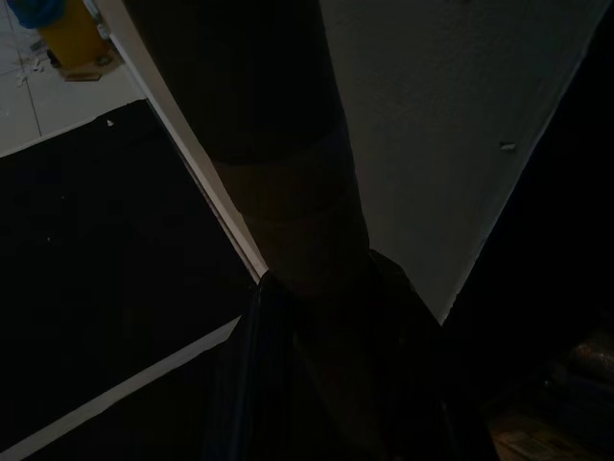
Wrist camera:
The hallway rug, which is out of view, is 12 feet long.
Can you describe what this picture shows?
A very dim view of a thick dark cylindrical object in front of a pale grey panel, with dark surfaces around it and a yellow object with something blue on top on a light tiled area in the upper left corner.

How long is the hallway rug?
12 feet

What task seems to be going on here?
Possibly gripping a dark cylindrical object

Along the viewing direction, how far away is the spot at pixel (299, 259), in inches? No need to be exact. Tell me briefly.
Looks like 3 in.

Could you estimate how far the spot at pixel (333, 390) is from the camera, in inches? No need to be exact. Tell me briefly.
Roughly 4 in from the viewpoint.

